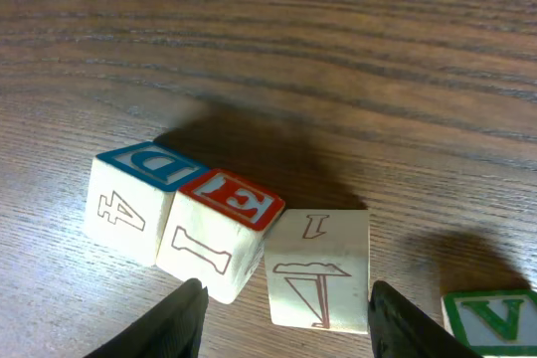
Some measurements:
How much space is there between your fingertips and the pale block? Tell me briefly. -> Around 1.3 centimeters, I'd say.
